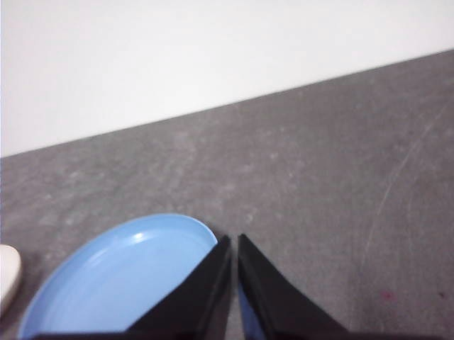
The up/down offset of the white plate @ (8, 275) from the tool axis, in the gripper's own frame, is 19 cm down.
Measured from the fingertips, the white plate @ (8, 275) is 40 cm away.
